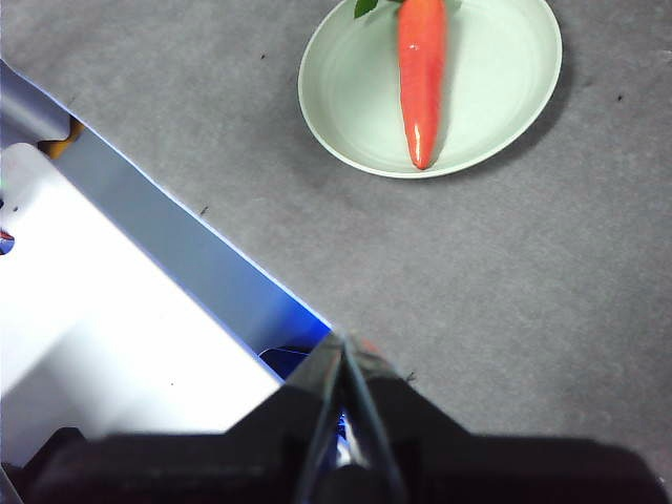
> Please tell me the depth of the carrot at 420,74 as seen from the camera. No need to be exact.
14 in
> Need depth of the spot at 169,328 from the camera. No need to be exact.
14 in
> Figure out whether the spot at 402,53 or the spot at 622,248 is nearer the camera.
the spot at 622,248
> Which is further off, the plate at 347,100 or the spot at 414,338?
the plate at 347,100
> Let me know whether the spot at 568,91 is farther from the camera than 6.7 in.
yes
